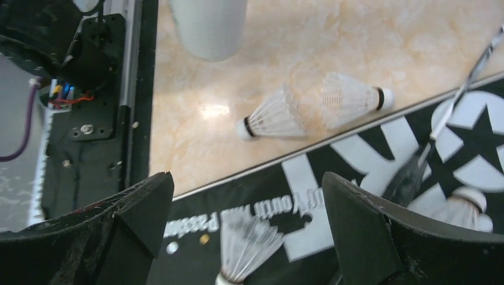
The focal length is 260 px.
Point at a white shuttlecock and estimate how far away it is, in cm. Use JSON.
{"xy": [273, 121], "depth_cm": 28.0}
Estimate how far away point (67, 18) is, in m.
0.279
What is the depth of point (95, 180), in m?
0.338
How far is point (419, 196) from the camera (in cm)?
26.1
